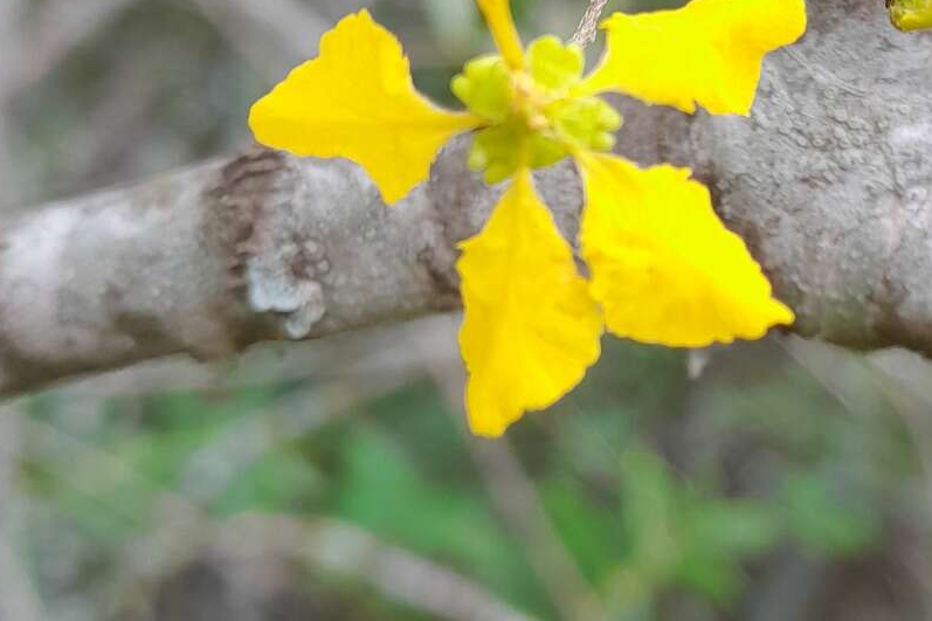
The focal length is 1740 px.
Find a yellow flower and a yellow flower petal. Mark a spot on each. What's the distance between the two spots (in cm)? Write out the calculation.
Yellow flower: pixel (533, 132), depth: about 9.6 cm
Yellow flower petal: pixel (522, 312), depth: about 9.2 cm
Offset across the image: about 1.0 cm
Depth offset = 9.6 - 9.2 = 0.4 cm
Distance = sqrt(offset across the image^2 + depth offset^2) = sqrt(1.0^2 + 0.4^2) = 1.1 cm
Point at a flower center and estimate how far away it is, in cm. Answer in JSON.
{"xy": [531, 109], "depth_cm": 9.6}
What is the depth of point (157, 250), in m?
0.107
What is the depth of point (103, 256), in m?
0.109
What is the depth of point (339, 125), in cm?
9.2
